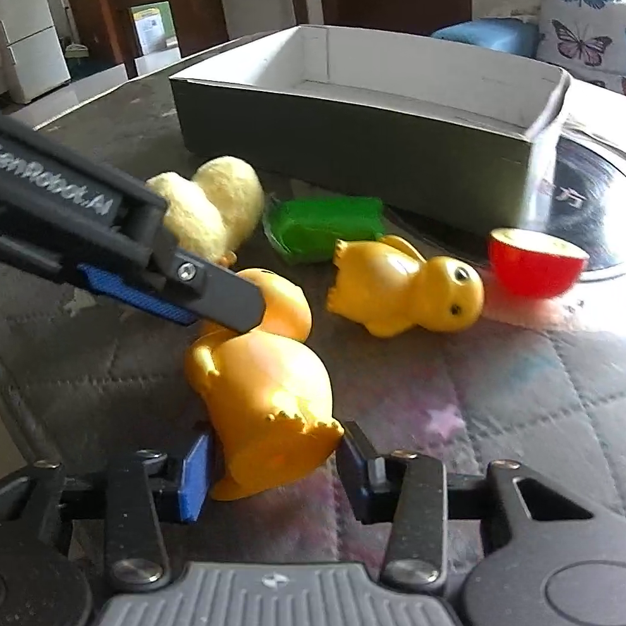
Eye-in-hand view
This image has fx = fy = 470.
When painting this scene from back to front, would the orange rubber duck be painted after the fluffy plush chick?
A. no B. yes
=> B.
A vertical partition drawn in the image halfway between the green packet at pixel <326, 224> and the fluffy plush chick splits the picture in two. Which part holds the green packet at pixel <326, 224>: left or right?
A. right B. left
=> A.
If paper is unrolled rightward across the image from beyond both, which of the shiny round disc or the green packet at pixel <326, 224> vanishes under it second?
A. the shiny round disc B. the green packet
=> A.
A curtain drawn sideways across the camera's view hides the fluffy plush chick sooner than the shiny round disc. Was it drawn from the left or right?
A. left B. right
=> A.
From the camera's viewpoint, on which side of the orange rubber duck is the red half-fruit toy located: right or left?
A. right B. left
=> A.
If a hook dragged the red half-fruit toy horizontally until it reached the nearer side edge of the picture, would it move right or left?
A. left B. right
=> B.
